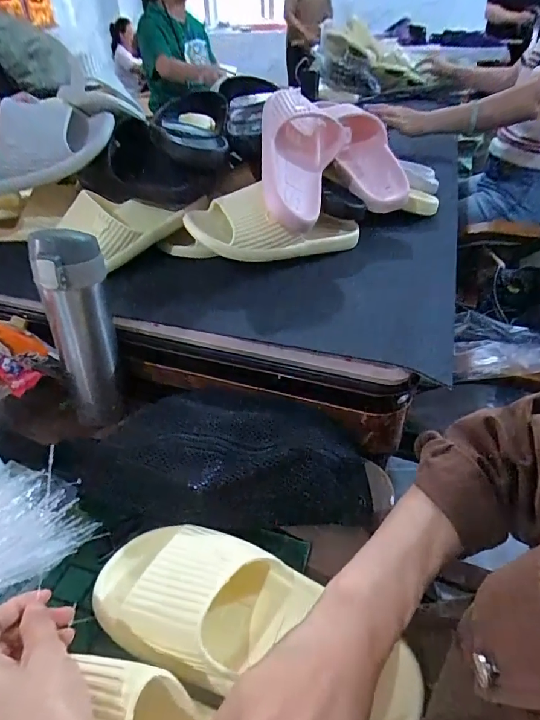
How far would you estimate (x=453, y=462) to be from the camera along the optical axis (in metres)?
0.331

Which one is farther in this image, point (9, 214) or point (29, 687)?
point (9, 214)

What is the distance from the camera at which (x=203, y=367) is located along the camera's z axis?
49.0cm

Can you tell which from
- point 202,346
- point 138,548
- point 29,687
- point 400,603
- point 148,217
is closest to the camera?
point 29,687

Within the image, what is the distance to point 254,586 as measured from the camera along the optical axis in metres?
0.341

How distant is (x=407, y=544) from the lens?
294 millimetres

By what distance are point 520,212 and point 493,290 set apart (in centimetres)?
59.0

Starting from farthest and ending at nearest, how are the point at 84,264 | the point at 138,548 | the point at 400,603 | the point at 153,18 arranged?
1. the point at 153,18
2. the point at 84,264
3. the point at 138,548
4. the point at 400,603

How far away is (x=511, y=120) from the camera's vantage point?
1.039 metres

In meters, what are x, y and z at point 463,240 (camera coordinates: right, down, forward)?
(0.468, -0.290, 1.018)

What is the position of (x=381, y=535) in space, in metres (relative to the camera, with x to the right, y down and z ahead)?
(0.081, 0.127, 0.305)

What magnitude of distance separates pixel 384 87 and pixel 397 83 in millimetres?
44

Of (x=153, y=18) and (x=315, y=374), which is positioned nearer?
(x=315, y=374)

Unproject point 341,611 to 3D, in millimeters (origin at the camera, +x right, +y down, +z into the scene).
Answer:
(45, 157, 263)

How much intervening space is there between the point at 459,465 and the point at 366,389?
0.409ft

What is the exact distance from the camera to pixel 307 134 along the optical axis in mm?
580

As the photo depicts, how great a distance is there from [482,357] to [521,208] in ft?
3.229

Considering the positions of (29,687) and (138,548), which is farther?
(138,548)

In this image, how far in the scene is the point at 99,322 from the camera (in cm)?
45.5

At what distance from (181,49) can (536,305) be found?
1.744 meters

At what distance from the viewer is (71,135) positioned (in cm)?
57.3

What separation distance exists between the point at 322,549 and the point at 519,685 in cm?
18.8

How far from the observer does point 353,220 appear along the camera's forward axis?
61.2cm
